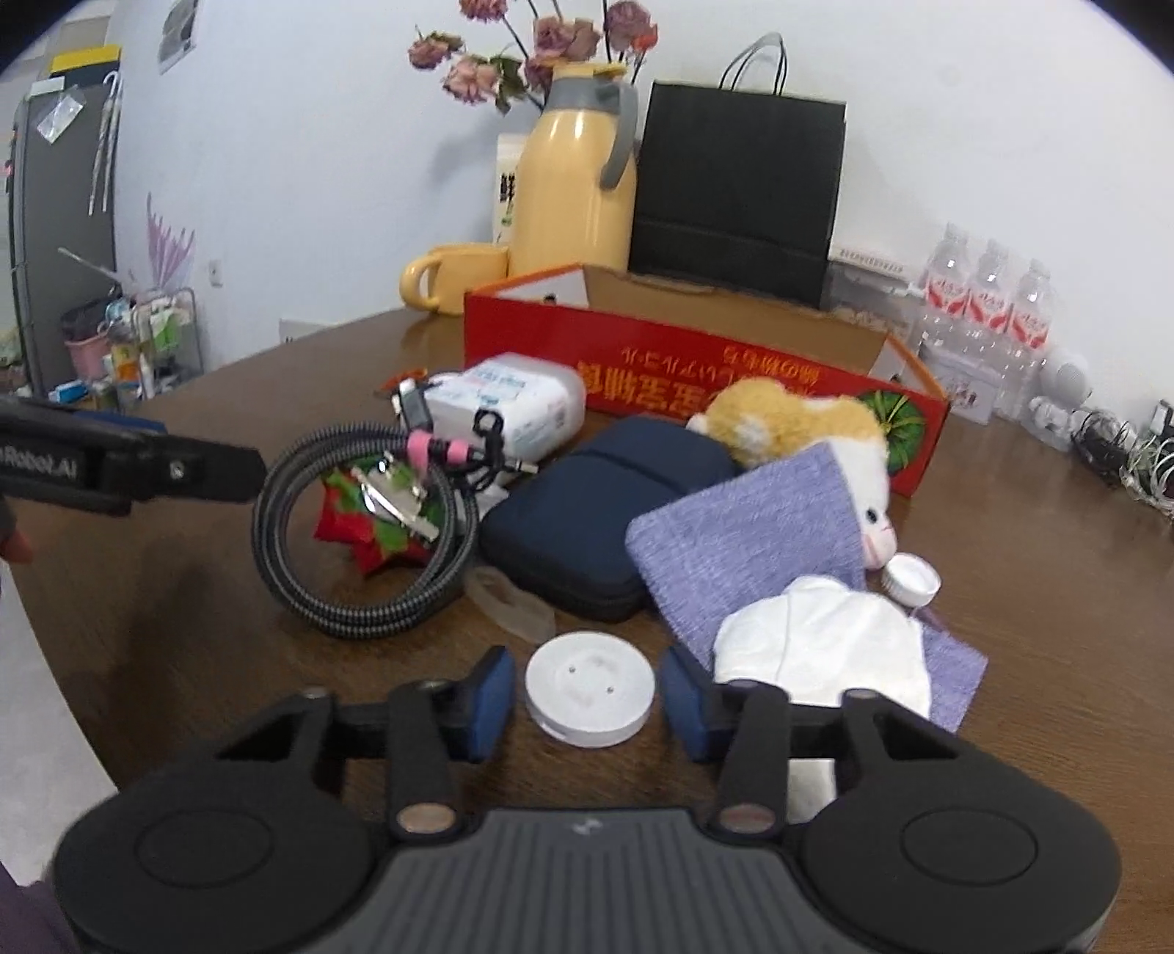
With the yellow jug located at (577, 166) as the reference, the yellow plush toy located at (760, 422) lies to the right in the picture.
Carrying the mug located at (454, 269) to the yellow plush toy located at (760, 422) means a horizontal move to the right in the frame.
toward the yellow jug located at (577, 166), the camera-relative depth direction for the small white cap located at (588, 684): farther
In terms of distance from the viewer, the small white cap located at (588, 684) is, compared with the yellow plush toy located at (760, 422), closer.
